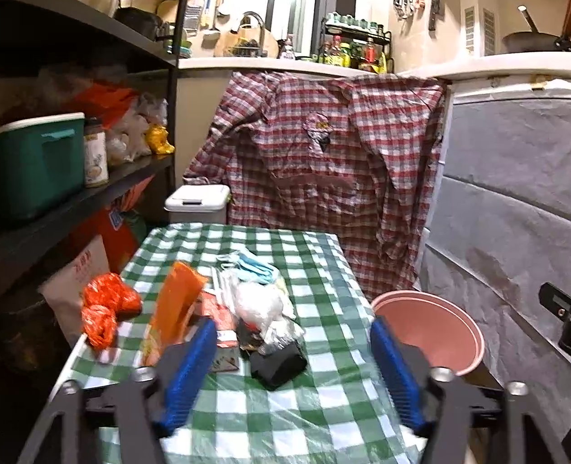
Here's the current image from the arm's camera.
Prompt: How far is the dark shelf at 67,206 from me, looking through this camera? I need it in m. Return JSON.
Response: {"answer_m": 0.389}

Prompt: quick check: the plaid shirt at 317,152 or the spot at 104,126 closer to cam? Return JSON.
Response: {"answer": "spot at 104,126"}

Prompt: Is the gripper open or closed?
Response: Open.

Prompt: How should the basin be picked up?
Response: Grip it by the rim.

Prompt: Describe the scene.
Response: A table with a green and white checked cover holds a pile of packets and plastic bags. A plaid shirt hangs from a counter behind it, with bottles and kitchen tools above. Dark shelves stand on the left, and a round basin sits on the right.

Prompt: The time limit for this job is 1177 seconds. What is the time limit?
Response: The time limit is 1177 seconds.

